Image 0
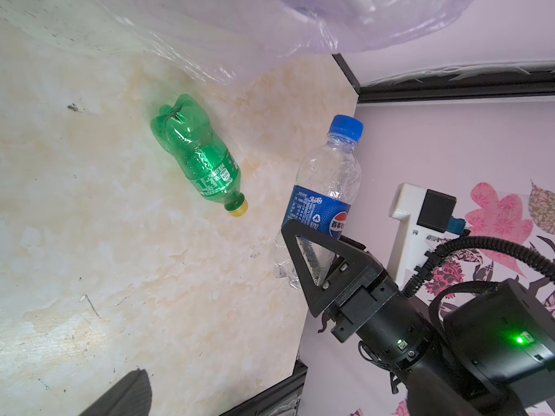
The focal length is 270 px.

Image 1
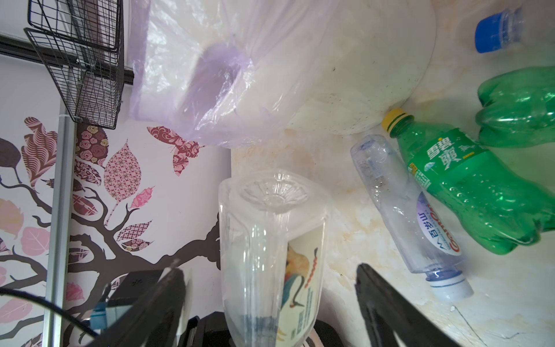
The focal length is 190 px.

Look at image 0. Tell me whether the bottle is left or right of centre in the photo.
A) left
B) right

A

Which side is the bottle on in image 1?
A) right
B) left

A

